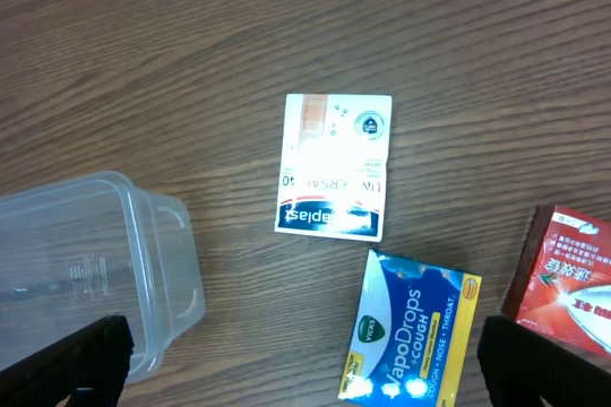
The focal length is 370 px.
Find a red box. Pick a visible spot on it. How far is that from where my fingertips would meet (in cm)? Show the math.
Where the fingertips would meet: pixel (299, 336), depth ≈ 9.5 cm
Red box: pixel (588, 266), depth ≈ 24.4 cm
Forward = object depth - fingertip depth = 24.4 - 9.5 = 14.9 cm
Right of the fingertips ≈ 19.4 cm
Down from the fingertips ≈ 0.8 cm
Total distance = √(forward² + right² + down²) = √(14.9² + 19.4² + 0.8²) = 24.5 cm
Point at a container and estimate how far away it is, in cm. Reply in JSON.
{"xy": [68, 253], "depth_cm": 34.8}
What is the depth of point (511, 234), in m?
0.28
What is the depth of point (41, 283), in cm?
35.1
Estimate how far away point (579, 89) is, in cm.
27.8
